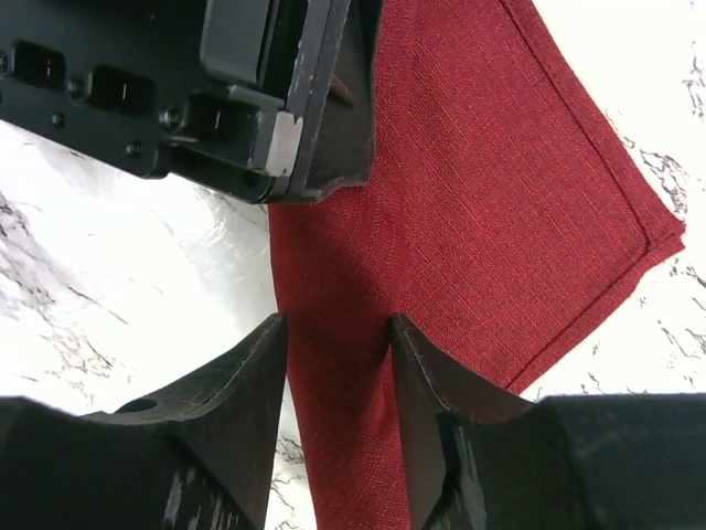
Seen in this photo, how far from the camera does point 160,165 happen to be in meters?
0.070

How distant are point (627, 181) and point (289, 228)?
0.146 meters

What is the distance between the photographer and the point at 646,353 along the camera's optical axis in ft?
0.683

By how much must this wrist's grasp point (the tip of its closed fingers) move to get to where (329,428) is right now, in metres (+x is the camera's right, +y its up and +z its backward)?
(-0.004, -0.041, -0.012)

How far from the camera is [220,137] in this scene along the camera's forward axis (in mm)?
67

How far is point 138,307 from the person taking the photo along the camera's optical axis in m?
0.175

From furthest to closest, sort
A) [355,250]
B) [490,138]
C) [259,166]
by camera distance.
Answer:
[490,138]
[355,250]
[259,166]

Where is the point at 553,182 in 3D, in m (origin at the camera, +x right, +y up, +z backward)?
(0.083, 0.036, -0.181)

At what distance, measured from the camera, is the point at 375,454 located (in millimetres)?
163

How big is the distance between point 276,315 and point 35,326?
108 millimetres

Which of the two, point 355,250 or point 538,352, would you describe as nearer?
point 355,250

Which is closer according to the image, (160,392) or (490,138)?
(160,392)

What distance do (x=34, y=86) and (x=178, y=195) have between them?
9.4 centimetres

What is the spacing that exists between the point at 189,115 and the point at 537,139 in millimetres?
153

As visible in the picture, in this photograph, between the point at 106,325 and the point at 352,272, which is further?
the point at 106,325

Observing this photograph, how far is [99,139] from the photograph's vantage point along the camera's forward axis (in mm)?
71

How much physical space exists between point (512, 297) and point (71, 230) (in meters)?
0.183

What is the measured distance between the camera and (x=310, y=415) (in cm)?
16.3

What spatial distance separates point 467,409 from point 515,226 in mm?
131

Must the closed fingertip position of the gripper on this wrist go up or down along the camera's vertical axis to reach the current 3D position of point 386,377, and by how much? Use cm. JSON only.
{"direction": "down", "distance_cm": 2.3}

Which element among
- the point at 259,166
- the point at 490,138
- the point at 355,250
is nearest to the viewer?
the point at 259,166

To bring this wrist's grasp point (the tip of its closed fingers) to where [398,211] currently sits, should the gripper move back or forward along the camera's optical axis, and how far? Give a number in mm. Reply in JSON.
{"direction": "forward", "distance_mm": 21}

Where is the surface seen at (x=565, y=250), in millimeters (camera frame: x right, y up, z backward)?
(92, 8, -189)

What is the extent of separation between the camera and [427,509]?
8.0cm

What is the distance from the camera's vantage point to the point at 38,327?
173mm

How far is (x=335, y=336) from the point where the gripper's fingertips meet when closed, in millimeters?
8

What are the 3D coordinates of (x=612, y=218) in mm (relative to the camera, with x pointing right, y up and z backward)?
(113, 22, -188)
